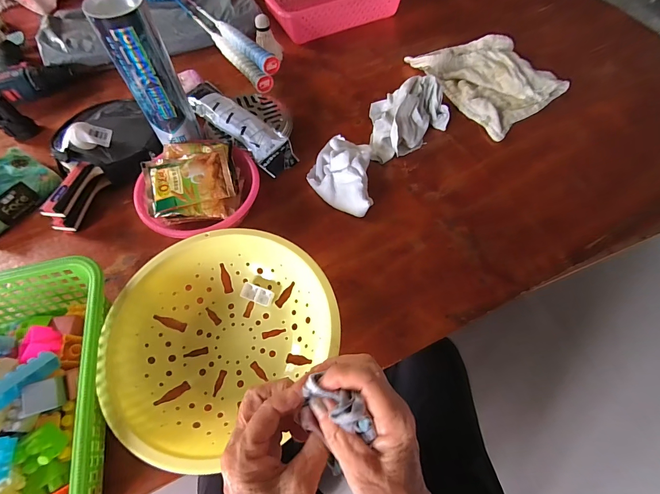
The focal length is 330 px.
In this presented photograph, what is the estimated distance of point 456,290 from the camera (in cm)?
44.1

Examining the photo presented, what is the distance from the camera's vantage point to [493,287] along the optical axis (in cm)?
43.8

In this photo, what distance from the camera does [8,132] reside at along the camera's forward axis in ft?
1.864

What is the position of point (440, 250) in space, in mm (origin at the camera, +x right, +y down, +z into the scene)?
(154, 5, 469)

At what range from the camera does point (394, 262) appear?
0.467m

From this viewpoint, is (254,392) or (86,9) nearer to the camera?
(254,392)

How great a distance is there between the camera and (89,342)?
34.3 cm

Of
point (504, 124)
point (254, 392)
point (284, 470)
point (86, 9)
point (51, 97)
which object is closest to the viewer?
point (284, 470)

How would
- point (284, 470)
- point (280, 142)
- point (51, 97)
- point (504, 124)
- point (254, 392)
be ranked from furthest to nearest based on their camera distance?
point (51, 97), point (504, 124), point (280, 142), point (254, 392), point (284, 470)

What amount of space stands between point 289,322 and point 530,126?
52.8 centimetres

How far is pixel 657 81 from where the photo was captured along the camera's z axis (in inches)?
23.14

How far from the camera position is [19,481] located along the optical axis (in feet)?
1.016

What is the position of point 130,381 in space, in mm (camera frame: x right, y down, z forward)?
(-216, 145, 361)

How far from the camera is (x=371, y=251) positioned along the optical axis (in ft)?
1.555

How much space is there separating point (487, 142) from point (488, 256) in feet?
0.735

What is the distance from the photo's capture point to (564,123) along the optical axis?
1.890 ft

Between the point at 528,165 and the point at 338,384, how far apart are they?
48.2 centimetres

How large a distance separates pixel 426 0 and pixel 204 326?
86.1 cm

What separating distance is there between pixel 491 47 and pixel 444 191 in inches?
14.12

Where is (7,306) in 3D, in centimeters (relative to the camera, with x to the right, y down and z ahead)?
(-39.6, 7.3, 41.1)

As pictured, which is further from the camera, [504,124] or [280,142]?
[504,124]

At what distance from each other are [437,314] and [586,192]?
0.986 ft

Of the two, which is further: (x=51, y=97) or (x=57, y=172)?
(x=51, y=97)
